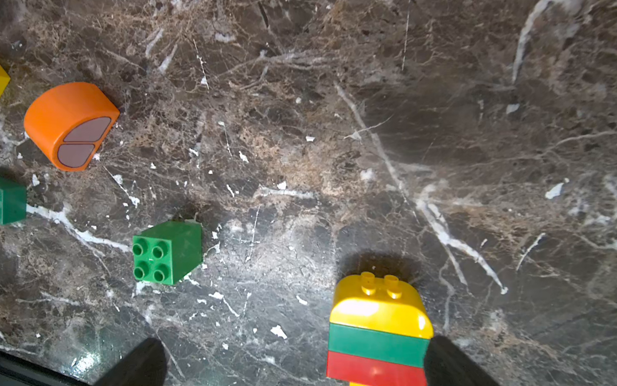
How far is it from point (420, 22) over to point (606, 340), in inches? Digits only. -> 8.8
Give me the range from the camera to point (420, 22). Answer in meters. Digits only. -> 0.178
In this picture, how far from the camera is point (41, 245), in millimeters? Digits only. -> 259
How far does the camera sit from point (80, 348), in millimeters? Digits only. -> 271
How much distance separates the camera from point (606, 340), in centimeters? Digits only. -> 18.9
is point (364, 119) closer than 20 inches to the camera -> Yes
